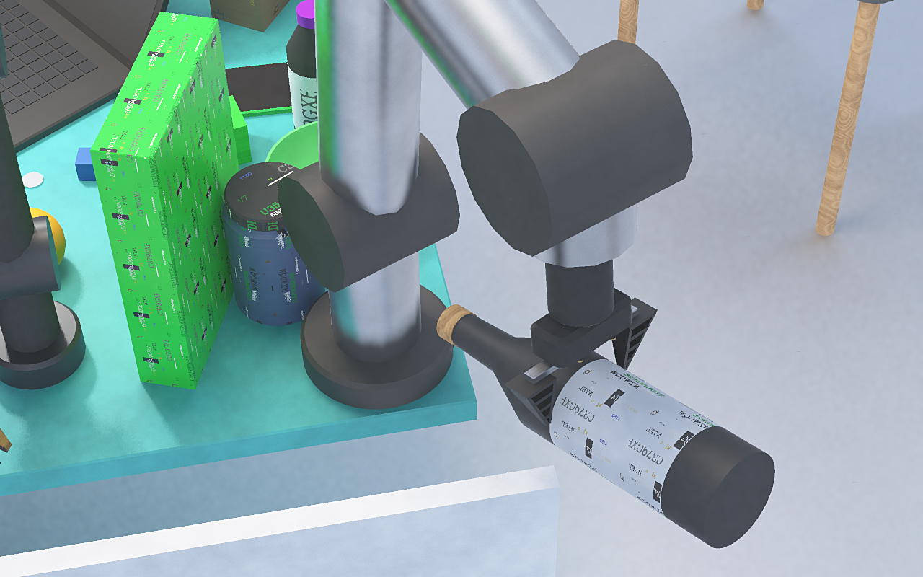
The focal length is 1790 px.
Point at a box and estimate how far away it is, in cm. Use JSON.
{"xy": [170, 196], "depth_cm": 149.7}
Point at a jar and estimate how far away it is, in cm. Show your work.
Position in the image: (265, 249)
Opposite edges: (252, 164), (287, 325)
Apparent size = √((287 - 252)² + (325 - 164)²) = 165 px
Physical size ≈ 15.9 cm
Depth = focal length · physical size / apparent size = 1790 · 15.9 / 165 = 172.5 cm
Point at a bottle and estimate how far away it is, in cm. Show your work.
Position in the image: (632, 435)
Opposite edges: (573, 457), (627, 371)
Apparent size = √((627 - 573)² + (457 - 371)²) = 102 px
Physical size ≈ 7.4 cm
Depth = focal length · physical size / apparent size = 1790 · 7.4 / 102 = 129.9 cm
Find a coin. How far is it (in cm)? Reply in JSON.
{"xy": [32, 179], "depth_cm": 184.2}
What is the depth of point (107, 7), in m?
1.958
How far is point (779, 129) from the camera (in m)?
2.818
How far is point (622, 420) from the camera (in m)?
1.274
